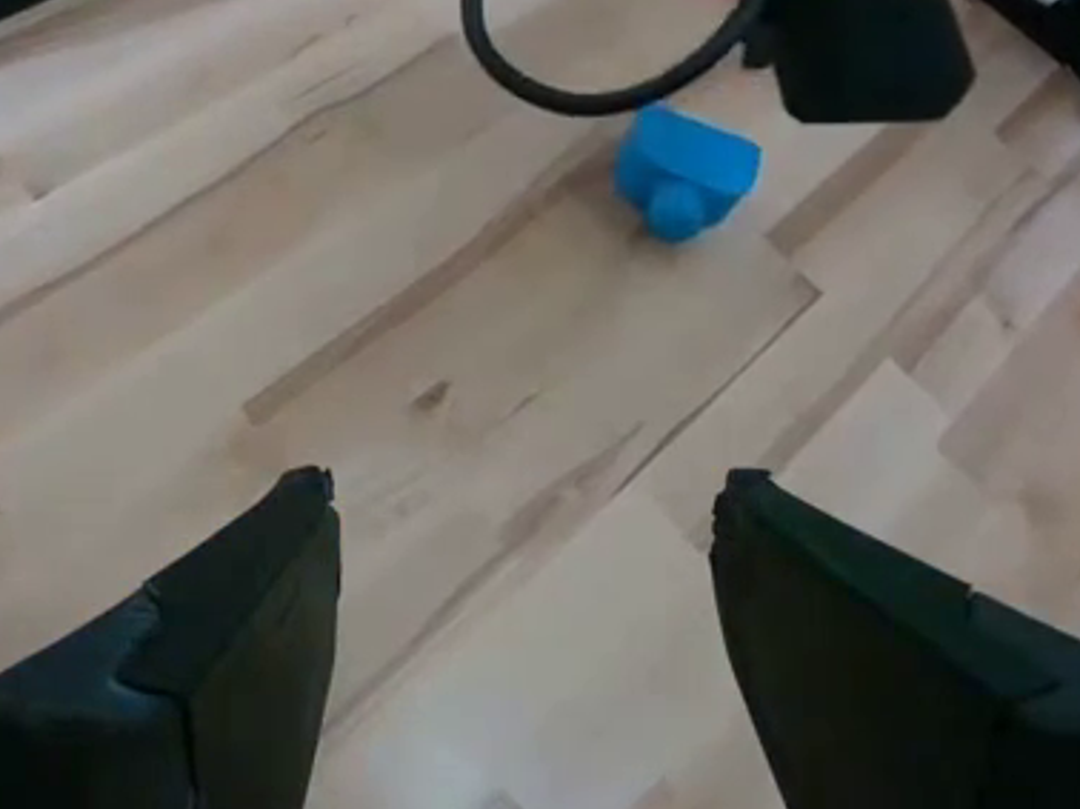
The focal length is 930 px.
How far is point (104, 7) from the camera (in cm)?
45.9
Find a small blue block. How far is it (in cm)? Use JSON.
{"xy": [687, 167], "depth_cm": 43.9}
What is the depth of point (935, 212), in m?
0.511
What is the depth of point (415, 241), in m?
0.437
